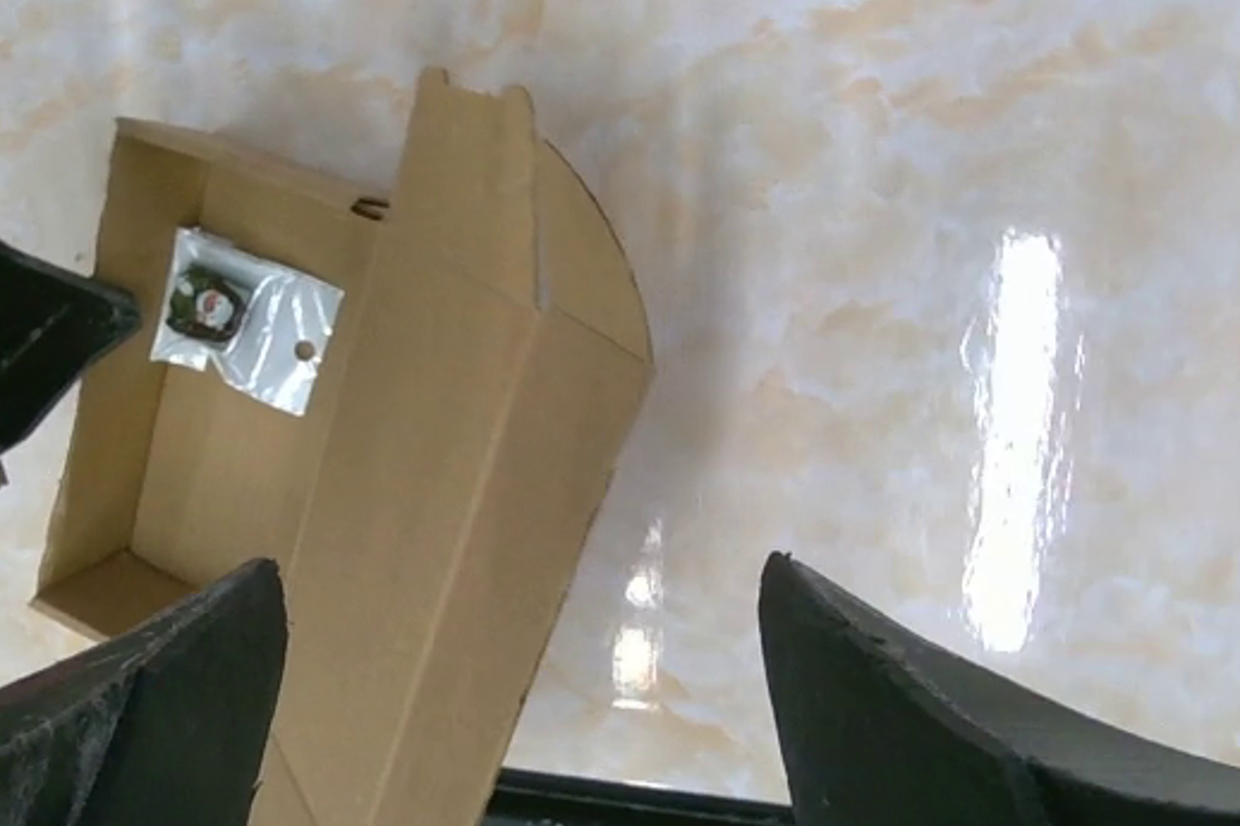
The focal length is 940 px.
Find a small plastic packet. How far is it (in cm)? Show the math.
Location: (242, 314)
Edges: (167, 290), (324, 354)
Size in pixels = sqrt((324 - 167)^2 + (354 - 290)^2) = 170 px
True size ≈ 6.3 cm
Depth = focal length * true size / size in pixels = 940 * 6.3 / 170 = 34.8 cm
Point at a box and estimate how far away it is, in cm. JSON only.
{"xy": [422, 511], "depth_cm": 24.3}
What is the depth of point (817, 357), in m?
0.308
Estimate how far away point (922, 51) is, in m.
0.283
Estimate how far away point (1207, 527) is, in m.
0.289
